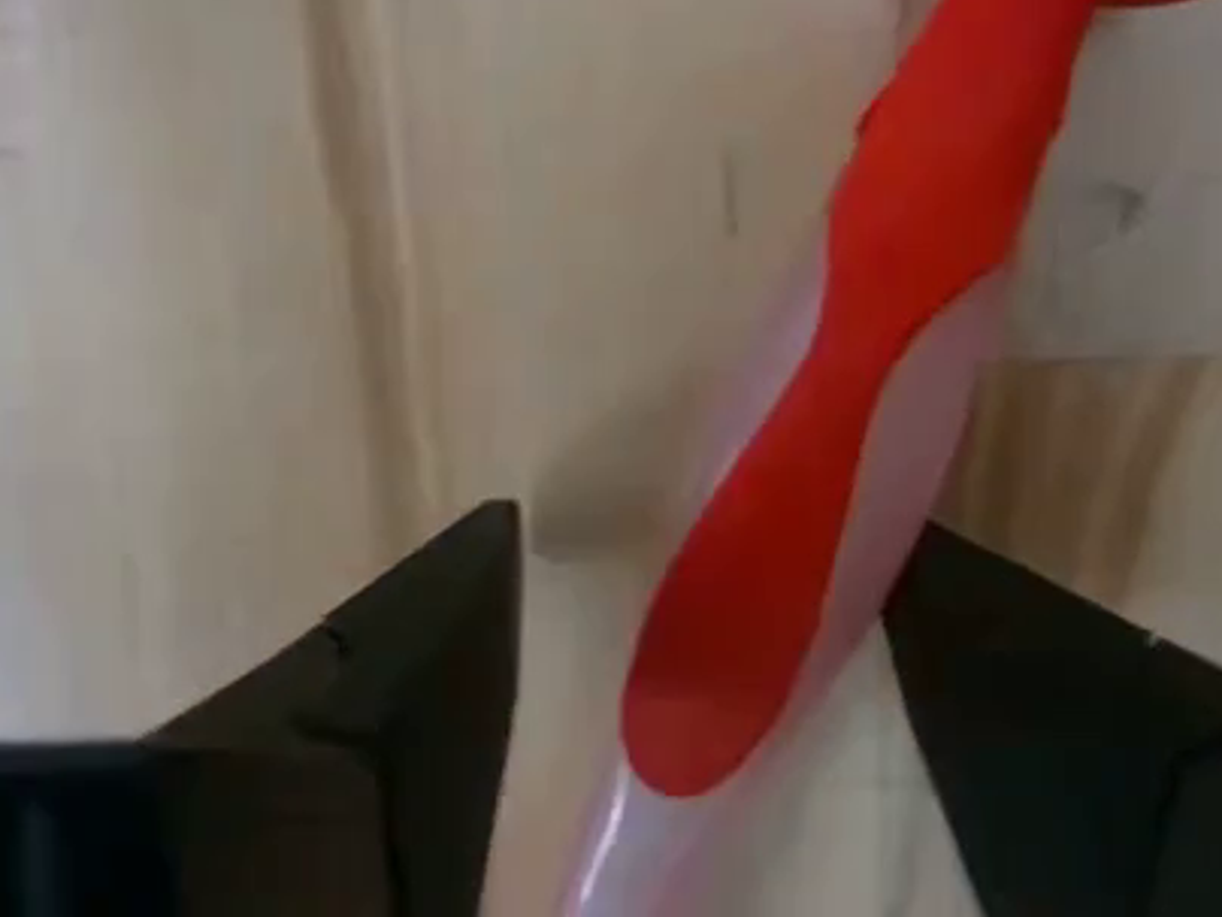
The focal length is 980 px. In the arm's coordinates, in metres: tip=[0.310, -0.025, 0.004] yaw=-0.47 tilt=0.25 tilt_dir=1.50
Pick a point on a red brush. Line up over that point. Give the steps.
Red brush: at (863, 404)
Where the gripper would land: (716, 552)
Gap right in the picture ≈ 0.012 m
Gap up in the picture ≈ 0.021 m
Picture right, in the arm's axes = (cos(yaw), sin(yaw)) = (cos(-0.47), sin(-0.47)) = (0.892, -0.453)
Picture up, in the arm's axes = (-sin(yaw), cos(yaw)) = (0.453, 0.892)
Move = gap right * picture right + gap up * picture up = 0.012 * (0.892, -0.453) + 0.021 * (0.453, 0.892) = (0.020, 0.013) m
New position = tip + move = (0.310, -0.025) + (0.020, 0.013) = (0.330, -0.012) m
Distance to move = sqrt(0.020^2 + 0.013^2) = 0.024 m
Lined up before the move (within 0.02 m)? 0.024 >= 0.02, so no
